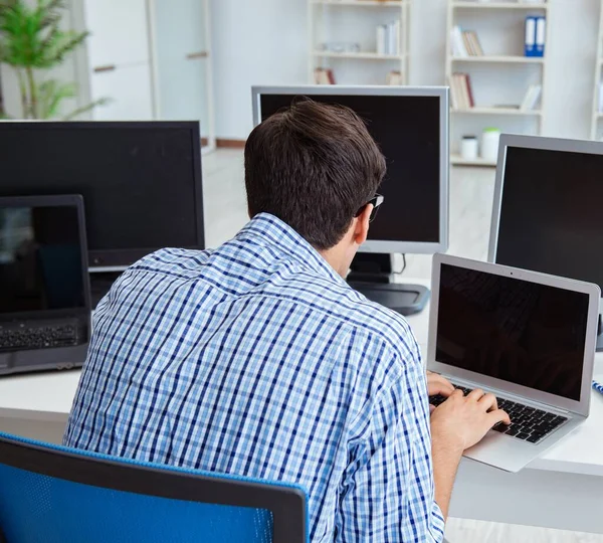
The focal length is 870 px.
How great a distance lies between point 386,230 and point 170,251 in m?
0.99

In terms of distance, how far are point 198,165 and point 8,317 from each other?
1.85 feet

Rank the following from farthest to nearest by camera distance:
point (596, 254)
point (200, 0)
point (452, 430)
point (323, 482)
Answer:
point (200, 0), point (596, 254), point (452, 430), point (323, 482)

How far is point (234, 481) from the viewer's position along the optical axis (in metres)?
0.79

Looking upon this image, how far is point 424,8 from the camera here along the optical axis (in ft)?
23.5

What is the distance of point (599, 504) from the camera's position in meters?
1.67

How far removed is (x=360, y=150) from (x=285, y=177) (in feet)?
0.36

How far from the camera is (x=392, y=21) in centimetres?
715

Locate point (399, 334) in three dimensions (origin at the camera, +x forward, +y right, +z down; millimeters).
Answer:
(1006, 113, 73)

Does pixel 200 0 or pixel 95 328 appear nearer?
pixel 95 328

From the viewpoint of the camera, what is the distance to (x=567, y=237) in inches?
71.7

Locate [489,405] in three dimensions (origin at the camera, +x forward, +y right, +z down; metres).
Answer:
(1.46, 0.32, 0.23)

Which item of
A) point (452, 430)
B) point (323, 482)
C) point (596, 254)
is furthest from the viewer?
point (596, 254)

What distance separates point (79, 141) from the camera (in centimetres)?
206

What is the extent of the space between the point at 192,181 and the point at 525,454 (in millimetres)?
1066

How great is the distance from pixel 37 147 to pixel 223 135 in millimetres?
6013

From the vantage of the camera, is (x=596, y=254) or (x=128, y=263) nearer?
(x=596, y=254)

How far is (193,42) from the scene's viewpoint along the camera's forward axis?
7.53 meters

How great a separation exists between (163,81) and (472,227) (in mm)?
3282

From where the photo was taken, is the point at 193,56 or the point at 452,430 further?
the point at 193,56

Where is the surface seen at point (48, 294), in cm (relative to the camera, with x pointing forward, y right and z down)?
(193, -56, 5)

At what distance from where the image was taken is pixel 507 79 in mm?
7121

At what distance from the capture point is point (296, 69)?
7633mm
